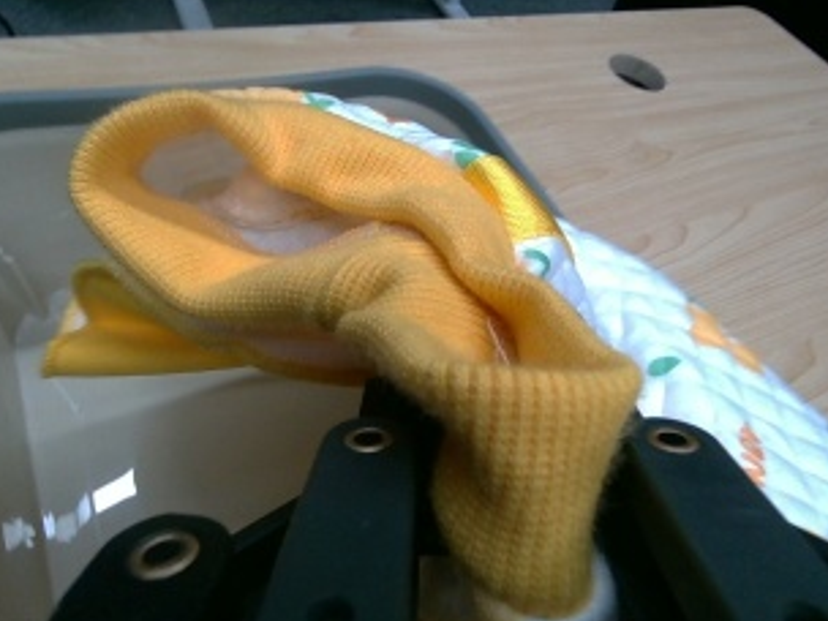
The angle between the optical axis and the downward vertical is 38 deg.
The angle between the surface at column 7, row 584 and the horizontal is 88 deg.
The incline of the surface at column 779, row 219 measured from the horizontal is 0 deg.
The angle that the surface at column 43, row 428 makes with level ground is 3 deg.
